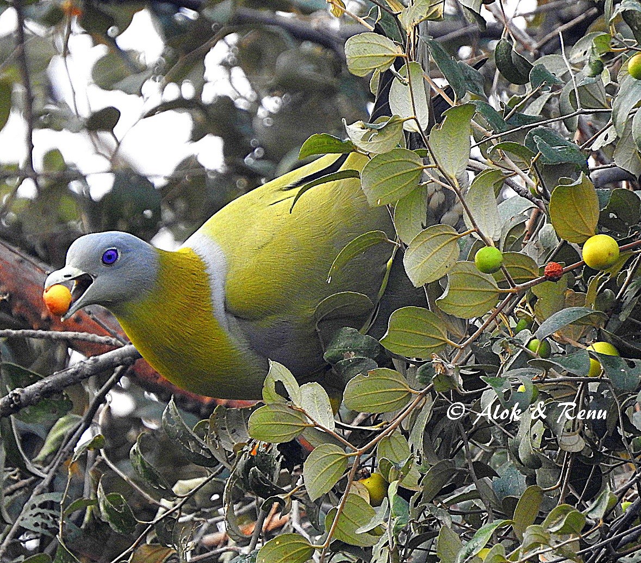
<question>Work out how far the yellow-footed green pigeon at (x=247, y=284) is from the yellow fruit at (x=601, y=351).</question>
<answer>Roughly 26.4 cm.</answer>
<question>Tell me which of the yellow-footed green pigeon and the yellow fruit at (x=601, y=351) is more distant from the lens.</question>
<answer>The yellow-footed green pigeon.</answer>
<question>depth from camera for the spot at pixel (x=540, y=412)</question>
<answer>Roughly 50.6 cm.</answer>
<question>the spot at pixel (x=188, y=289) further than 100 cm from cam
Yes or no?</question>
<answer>No.</answer>
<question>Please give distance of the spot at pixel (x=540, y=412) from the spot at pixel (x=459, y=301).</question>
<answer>Roughly 5.9 cm.</answer>
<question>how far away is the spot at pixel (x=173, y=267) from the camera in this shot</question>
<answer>Roughly 72.4 cm.</answer>
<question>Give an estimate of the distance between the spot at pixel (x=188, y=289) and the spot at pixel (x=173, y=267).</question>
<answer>Roughly 1.8 cm.</answer>
